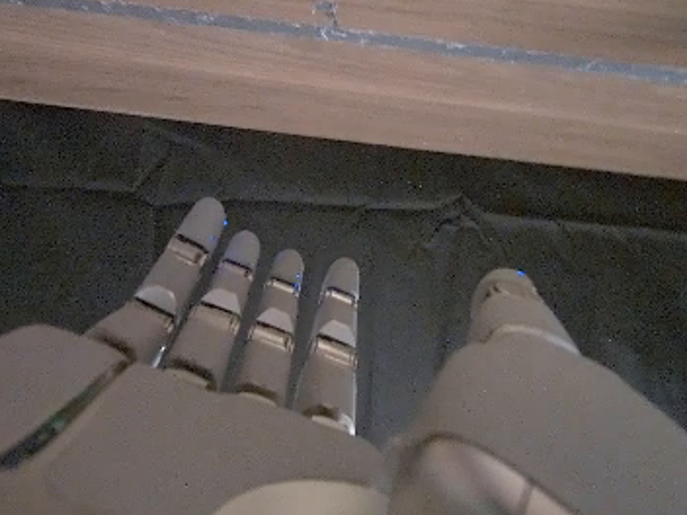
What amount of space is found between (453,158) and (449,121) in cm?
11.9

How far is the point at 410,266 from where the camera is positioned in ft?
1.91

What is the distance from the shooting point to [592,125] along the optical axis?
1.495 ft

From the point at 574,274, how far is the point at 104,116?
636 mm

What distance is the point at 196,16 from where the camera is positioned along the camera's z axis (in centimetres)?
29.4

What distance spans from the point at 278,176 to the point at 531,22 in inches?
13.30

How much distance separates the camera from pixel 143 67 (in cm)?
38.2

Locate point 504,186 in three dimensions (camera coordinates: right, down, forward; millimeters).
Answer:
(202, -81, 595)

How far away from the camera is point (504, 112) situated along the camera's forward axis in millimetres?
435

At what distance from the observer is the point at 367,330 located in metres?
0.58

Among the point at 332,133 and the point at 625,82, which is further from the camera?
the point at 332,133

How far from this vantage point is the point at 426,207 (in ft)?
1.91

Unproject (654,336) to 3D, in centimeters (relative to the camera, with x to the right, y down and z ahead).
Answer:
(41.0, 10.1, 62.8)

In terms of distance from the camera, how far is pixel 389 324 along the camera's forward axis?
582 millimetres

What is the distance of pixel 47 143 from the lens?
530 mm

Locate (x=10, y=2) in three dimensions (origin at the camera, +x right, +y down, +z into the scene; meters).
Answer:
(-0.229, -0.161, 0.286)

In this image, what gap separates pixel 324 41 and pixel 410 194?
0.28 m

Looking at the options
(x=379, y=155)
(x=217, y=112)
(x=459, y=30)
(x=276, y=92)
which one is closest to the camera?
(x=459, y=30)

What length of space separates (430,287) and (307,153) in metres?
0.23

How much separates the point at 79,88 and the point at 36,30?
0.14m

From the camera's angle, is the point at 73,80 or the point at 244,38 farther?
the point at 73,80

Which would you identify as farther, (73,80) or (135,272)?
(135,272)

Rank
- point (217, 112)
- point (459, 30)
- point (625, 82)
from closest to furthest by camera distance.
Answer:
1. point (459, 30)
2. point (625, 82)
3. point (217, 112)
